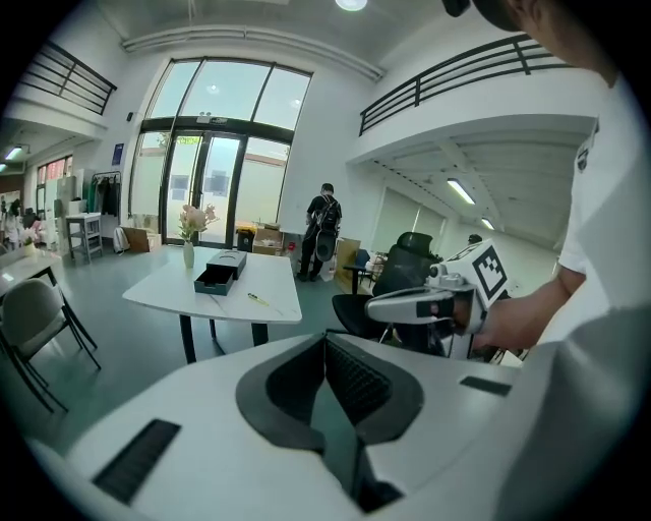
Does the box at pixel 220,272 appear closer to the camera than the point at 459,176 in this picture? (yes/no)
yes
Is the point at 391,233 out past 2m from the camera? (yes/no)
yes
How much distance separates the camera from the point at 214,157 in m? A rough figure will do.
2.4m
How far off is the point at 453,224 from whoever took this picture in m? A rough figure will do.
4.9m
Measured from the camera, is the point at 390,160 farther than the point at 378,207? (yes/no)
no
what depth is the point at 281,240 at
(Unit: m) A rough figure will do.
2.7m
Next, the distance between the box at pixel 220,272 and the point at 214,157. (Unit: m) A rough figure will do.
3.3m
